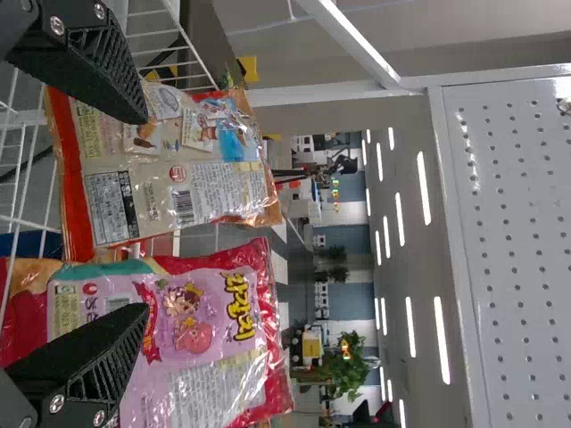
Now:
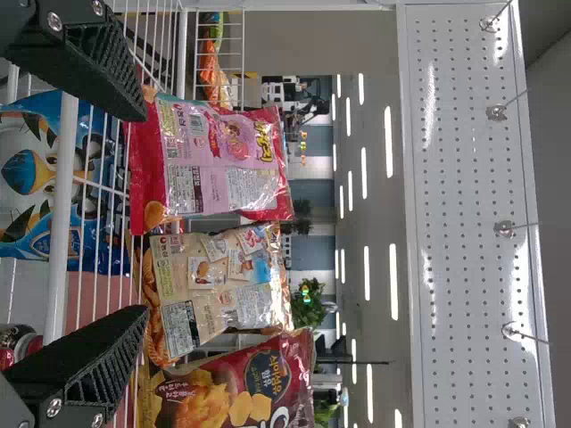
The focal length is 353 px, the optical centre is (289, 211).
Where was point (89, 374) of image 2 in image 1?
on the gripper
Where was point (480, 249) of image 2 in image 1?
out of view
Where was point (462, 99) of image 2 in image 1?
[545, 217]
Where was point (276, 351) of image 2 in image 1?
out of view
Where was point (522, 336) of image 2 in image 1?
out of view
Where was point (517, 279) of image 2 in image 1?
out of view
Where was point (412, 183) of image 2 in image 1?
[477, 356]
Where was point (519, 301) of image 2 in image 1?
out of view
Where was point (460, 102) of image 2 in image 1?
[542, 223]
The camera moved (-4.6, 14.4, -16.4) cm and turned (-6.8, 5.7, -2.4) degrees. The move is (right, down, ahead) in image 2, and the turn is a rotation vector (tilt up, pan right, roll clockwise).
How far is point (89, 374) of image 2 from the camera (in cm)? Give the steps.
In image 1: it moves with the camera, so can't triangulate
Depth ≈ 9.7 cm
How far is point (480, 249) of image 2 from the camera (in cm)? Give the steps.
In image 1: out of view, so can't triangulate
Depth ≈ 50.4 cm
